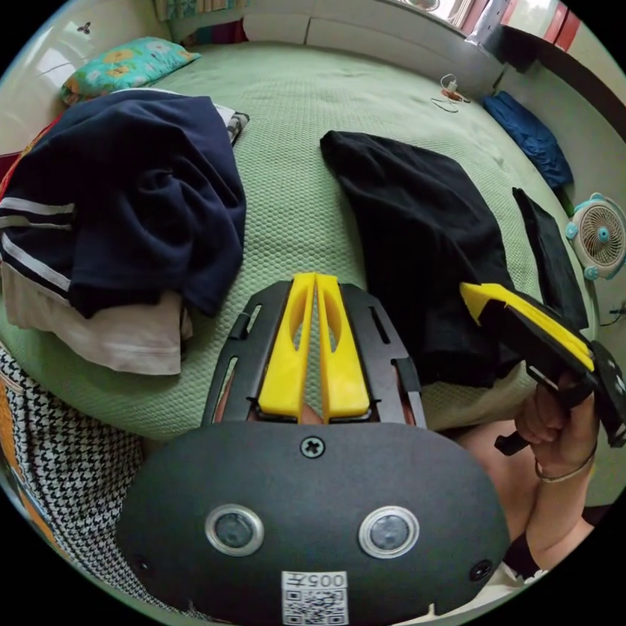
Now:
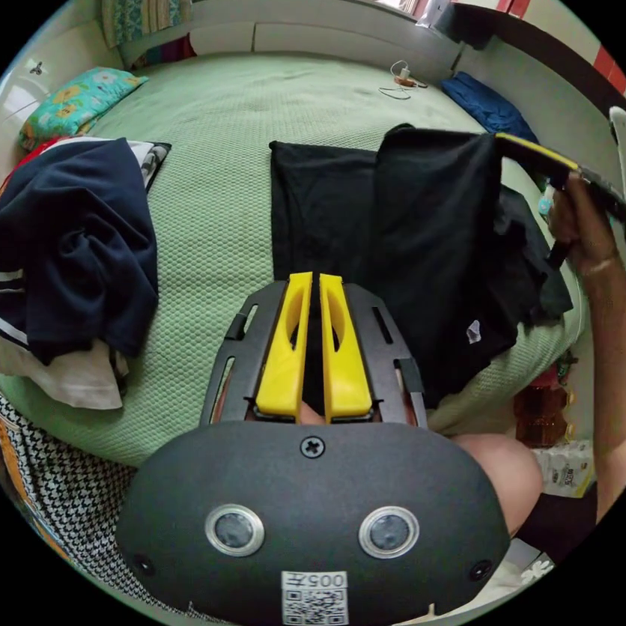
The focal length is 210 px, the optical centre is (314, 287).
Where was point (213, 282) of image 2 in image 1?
[306, 251]
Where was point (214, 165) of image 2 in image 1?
[298, 143]
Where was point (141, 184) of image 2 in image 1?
[228, 144]
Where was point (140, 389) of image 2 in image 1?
[206, 354]
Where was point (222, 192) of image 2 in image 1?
[309, 169]
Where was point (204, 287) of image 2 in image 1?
[296, 254]
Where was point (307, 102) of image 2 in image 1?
[372, 101]
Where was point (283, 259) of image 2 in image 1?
[373, 239]
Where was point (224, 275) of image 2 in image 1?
[317, 246]
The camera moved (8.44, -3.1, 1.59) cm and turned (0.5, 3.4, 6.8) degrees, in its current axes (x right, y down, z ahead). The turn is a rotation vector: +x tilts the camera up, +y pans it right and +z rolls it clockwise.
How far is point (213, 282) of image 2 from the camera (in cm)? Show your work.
Match in image 1: (306, 251)
Lens distortion: too large to triangulate
Depth by eye ≈ 21.9 cm
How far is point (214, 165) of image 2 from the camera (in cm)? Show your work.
Match in image 1: (298, 143)
Lens distortion: too large to triangulate
Depth by eye ≈ 26.9 cm
